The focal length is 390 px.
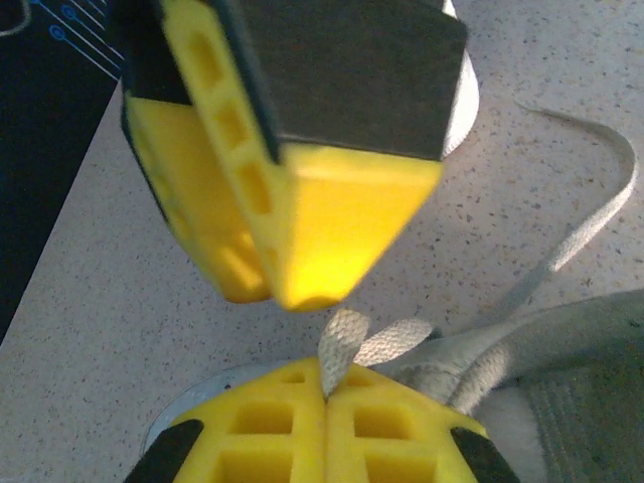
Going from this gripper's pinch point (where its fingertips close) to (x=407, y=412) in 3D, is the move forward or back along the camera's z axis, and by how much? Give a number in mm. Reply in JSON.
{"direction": "back", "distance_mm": 23}

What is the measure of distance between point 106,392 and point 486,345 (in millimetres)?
308

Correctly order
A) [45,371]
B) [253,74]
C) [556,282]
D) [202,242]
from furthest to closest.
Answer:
1. [45,371]
2. [556,282]
3. [202,242]
4. [253,74]

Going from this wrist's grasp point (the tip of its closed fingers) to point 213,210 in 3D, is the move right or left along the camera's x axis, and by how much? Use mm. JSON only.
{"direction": "left", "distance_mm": 31}

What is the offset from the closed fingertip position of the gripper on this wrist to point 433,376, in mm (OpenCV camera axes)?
(27, 0, 6)

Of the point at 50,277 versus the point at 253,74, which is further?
the point at 50,277

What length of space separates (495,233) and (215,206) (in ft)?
0.52

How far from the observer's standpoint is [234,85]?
0.202 ft

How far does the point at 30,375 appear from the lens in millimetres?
364

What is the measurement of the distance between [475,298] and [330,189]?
6.49 inches

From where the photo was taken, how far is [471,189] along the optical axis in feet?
0.75

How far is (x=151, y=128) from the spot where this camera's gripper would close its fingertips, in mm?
80

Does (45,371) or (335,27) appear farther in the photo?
(45,371)

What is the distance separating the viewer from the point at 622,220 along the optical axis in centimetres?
18.4

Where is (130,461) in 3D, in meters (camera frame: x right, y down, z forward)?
(-0.132, 0.152, 0.267)

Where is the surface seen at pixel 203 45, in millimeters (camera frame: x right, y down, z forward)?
(-20, -34, 67)

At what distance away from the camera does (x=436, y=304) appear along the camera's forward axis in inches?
8.29

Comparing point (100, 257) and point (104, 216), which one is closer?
point (100, 257)

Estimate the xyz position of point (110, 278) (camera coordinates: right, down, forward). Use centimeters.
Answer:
(-19.9, 3.5, 36.6)

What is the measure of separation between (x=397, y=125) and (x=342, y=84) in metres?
0.01

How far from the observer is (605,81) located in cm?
21.5

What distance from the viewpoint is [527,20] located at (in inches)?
10.10

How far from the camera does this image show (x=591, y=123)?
0.687ft

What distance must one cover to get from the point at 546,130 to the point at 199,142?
19.9 centimetres

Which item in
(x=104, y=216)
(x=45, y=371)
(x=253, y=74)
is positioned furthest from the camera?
(x=104, y=216)

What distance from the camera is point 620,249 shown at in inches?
7.07

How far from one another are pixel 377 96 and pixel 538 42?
0.802 feet
